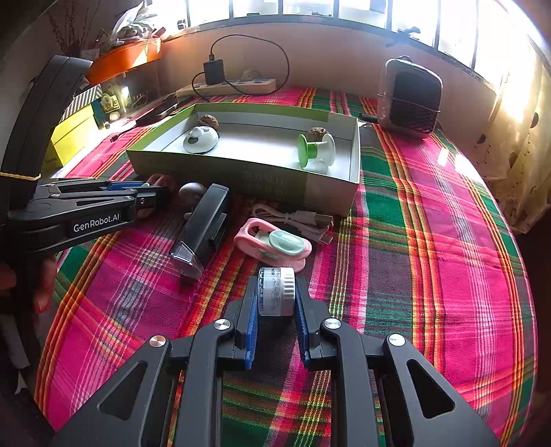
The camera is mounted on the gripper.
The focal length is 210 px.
Query: Say which is more distant from the camera: the spot at (172, 289) or the spot at (102, 157).
(a) the spot at (102, 157)
(b) the spot at (172, 289)
Result: (a) the spot at (102, 157)
Query: At what distance from the camera does the spot at (398, 151) appear?
(a) 0.40 meters
(b) 0.25 meters
Result: (b) 0.25 meters
Query: Quick one: the spot at (239, 207) or the spot at (406, 74), which is farther out from the camera?
(a) the spot at (239, 207)
(b) the spot at (406, 74)
Result: (b) the spot at (406, 74)
Query: Camera-to-spot at (373, 130) range?
(a) 0.42 meters
(b) 0.29 meters
Result: (b) 0.29 meters
Query: Between the spot at (398, 151) and the spot at (406, 74), what's the distance?
(a) 0.13 meters
(b) 0.04 meters
(c) 0.07 meters
Result: (a) 0.13 meters
Query: How far away does the spot at (107, 341) sit from the point where this was shot?
(a) 0.19 meters
(b) 0.70 meters
(c) 0.10 meters
(d) 0.36 meters
Result: (c) 0.10 meters
